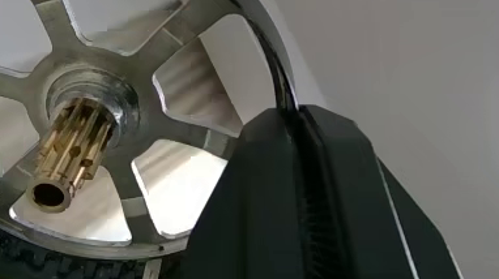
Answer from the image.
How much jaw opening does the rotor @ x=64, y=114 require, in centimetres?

1.2 cm

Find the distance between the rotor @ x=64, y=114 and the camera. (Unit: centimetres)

11.1 cm

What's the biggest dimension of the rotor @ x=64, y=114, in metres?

0.025 m

